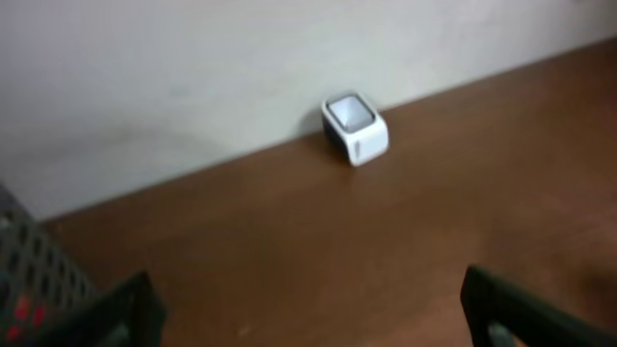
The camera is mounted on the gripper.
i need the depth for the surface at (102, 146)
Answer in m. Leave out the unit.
0.574
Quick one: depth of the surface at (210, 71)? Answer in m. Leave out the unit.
0.551
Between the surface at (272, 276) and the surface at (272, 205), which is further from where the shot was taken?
surface at (272, 205)
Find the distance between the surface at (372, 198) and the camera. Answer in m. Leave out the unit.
0.551
